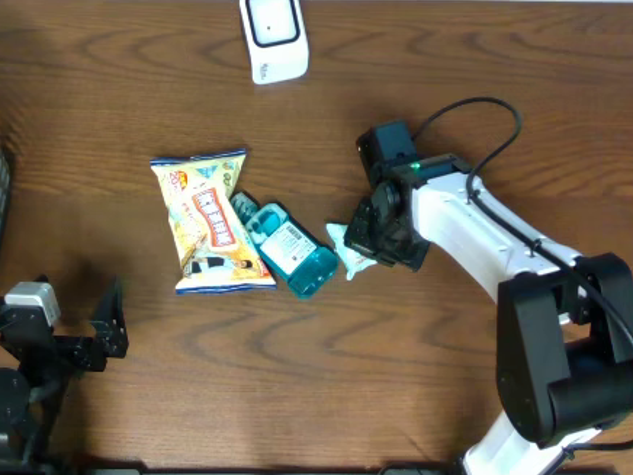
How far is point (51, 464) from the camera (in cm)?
63.5
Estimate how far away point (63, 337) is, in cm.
69.2
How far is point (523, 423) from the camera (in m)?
0.503
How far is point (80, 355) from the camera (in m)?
0.697
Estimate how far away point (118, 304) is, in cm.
74.3
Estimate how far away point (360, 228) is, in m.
0.838
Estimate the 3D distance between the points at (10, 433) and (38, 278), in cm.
22.6
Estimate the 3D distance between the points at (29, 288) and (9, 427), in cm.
21.0
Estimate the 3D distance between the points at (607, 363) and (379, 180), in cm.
33.1
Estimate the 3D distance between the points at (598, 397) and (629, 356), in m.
0.037
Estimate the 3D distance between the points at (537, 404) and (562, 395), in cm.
1.9
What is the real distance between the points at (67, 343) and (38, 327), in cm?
4.1
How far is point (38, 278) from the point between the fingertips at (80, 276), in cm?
4.8
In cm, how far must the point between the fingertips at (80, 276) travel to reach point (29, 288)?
5.8
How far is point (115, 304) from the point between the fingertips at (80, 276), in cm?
5.8
